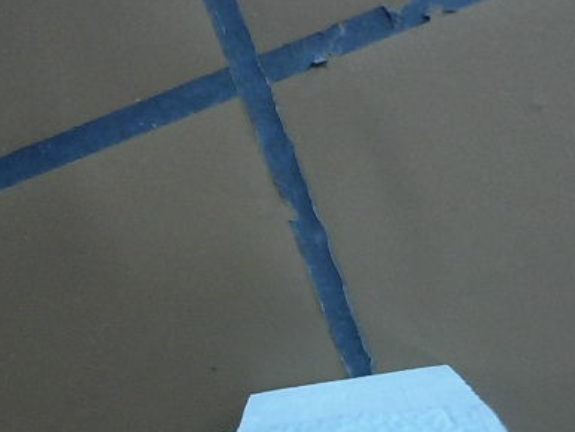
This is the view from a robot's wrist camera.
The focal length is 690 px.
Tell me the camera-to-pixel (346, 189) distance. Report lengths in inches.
approx. 8.5 in
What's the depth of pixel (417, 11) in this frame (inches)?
approx. 8.5 in
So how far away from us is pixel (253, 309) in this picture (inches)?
approx. 8.5 in
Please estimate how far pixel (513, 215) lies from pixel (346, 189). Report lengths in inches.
approx. 2.1 in
